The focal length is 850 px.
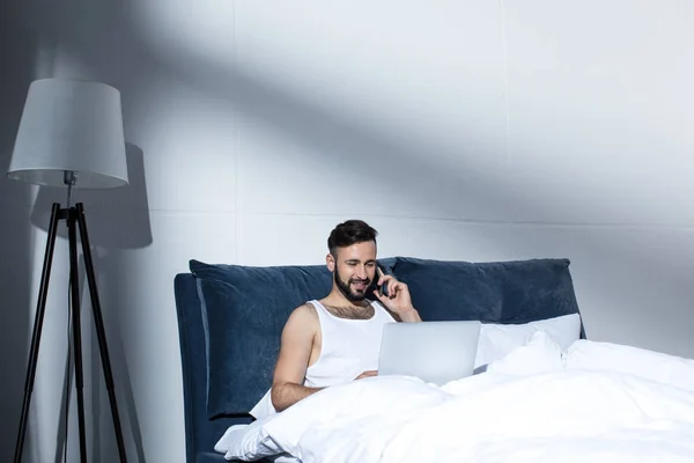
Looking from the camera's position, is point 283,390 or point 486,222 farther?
point 486,222

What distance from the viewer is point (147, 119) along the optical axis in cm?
359

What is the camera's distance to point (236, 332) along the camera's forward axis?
2.96 m

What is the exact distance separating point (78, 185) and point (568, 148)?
262 cm

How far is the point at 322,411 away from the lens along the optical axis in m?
2.26

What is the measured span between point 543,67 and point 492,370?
2.38 metres

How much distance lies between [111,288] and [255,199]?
0.72m

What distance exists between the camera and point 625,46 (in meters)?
4.76

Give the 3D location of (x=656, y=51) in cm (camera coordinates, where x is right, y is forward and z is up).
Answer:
(177, 484, 103)

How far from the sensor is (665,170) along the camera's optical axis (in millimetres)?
4824

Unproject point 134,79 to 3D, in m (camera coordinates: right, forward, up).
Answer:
(-0.90, 3.59, 0.64)

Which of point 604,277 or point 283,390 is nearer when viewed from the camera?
point 283,390

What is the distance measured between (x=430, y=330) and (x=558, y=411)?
1.72ft

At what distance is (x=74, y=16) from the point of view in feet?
11.5

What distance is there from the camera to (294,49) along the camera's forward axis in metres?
3.90

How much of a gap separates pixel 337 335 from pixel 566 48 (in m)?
2.44

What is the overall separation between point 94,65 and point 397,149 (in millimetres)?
1450

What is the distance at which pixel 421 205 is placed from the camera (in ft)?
13.5

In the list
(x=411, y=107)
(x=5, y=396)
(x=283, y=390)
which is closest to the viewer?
(x=283, y=390)

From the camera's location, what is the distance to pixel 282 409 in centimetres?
272

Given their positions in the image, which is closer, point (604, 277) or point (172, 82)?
point (172, 82)

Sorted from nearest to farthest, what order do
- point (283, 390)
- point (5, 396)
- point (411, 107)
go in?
point (283, 390)
point (5, 396)
point (411, 107)

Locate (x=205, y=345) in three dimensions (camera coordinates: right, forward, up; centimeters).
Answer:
(-50, 300, -40)
